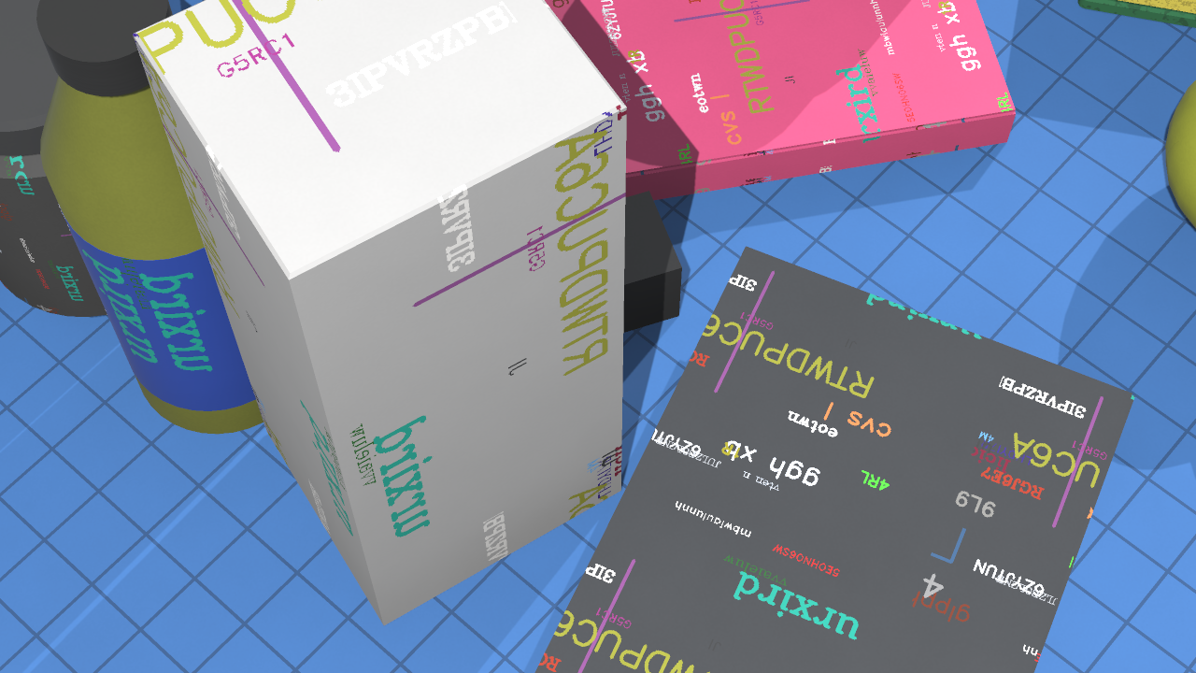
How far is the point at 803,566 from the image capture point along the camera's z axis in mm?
538

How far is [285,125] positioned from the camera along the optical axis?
40.6cm

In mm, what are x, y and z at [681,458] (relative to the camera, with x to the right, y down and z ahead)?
(24, 34, 555)

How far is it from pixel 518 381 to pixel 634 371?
0.118 metres

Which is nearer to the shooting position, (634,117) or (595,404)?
(595,404)

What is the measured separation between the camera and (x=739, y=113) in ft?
2.034

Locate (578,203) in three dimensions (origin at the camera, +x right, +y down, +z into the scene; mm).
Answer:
(-4, -29, 429)

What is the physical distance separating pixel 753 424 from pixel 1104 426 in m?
0.100

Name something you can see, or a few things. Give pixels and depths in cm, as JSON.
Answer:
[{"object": "box", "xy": [412, 263], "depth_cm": 41.0}]

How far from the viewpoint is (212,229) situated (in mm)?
460

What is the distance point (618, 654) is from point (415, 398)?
110 mm

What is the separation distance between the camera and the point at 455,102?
408 millimetres

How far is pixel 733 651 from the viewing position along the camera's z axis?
52.7cm

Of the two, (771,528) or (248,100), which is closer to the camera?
(248,100)

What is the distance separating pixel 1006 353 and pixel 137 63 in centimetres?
26.3

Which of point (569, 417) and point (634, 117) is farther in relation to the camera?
point (634, 117)

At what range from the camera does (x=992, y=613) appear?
0.532 m

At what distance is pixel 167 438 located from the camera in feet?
1.915
